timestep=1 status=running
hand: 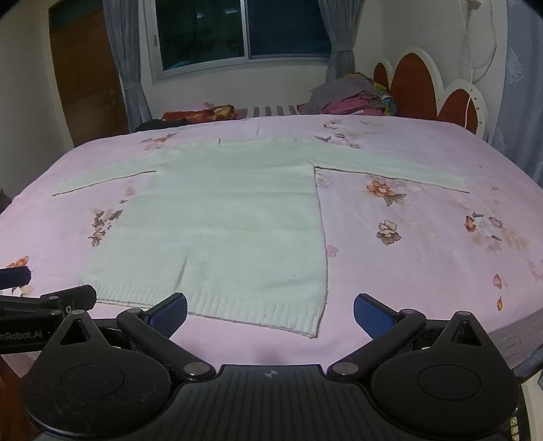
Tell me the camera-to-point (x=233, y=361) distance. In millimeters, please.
The depth is 224 mm.
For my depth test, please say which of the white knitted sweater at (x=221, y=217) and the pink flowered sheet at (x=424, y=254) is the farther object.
The more distant is the white knitted sweater.
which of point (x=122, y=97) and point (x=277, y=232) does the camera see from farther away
Point (x=122, y=97) is the farther one.
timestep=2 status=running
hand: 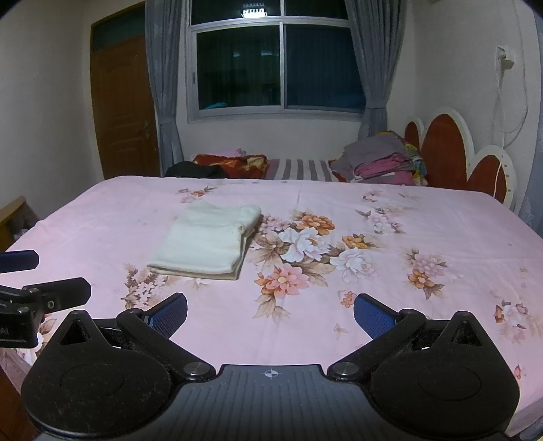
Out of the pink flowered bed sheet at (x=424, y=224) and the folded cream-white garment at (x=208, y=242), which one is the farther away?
Probably the pink flowered bed sheet.
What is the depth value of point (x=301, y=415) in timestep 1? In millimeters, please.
About 42 mm from the camera.
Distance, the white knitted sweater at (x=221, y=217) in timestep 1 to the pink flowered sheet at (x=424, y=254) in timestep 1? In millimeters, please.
313 mm or so.
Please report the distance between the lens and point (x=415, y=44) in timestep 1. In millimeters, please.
It's roughly 1104 mm from the lens.
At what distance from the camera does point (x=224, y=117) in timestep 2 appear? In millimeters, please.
2089 mm or so.
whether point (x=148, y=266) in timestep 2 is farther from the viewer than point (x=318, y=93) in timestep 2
no
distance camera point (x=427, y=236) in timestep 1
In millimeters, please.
Somewhere near 335 mm.
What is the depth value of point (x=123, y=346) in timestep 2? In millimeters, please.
It's about 73 mm away.
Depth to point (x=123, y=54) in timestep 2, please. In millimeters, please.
Close to 1691 mm.
